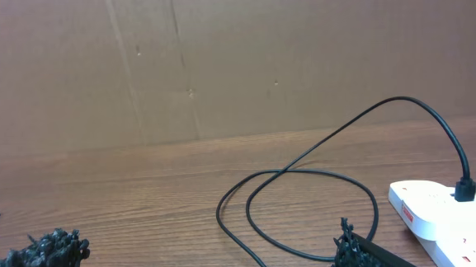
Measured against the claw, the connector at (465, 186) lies right.
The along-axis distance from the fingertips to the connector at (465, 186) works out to 0.145 meters.
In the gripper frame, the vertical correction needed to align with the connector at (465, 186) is 0.069 meters down.
